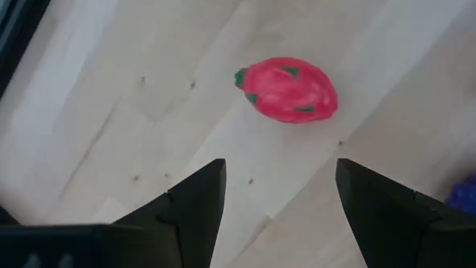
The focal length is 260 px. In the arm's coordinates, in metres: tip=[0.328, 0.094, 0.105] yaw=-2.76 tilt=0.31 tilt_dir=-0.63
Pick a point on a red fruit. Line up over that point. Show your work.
Red fruit: at (286, 90)
Spot straight below the gripper: (294, 138)
Error right in the picture ~ -0.004 m
Error up in the picture ~ 0.037 m
Picture right, in the arm's axes = (cos(yaw), sin(yaw)) = (cos(-2.76), sin(-2.76)) = (-0.928, -0.372)
Picture up, in the arm's axes = (-sin(yaw), cos(yaw)) = (0.372, -0.928)
Move = error right * picture right + error up * picture up = -0.004 * (-0.928, -0.372) + 0.037 * (0.372, -0.928) = (0.017, -0.033) m
Target = tip + move = (0.328, 0.094) + (0.017, -0.033) = (0.345, 0.061) m
Length of the move = sqrt(0.017**2 + (-0.033)**2) = 0.037 m
Lined up before moving (within 0.02 m)? 0.037 >= 0.02, so no
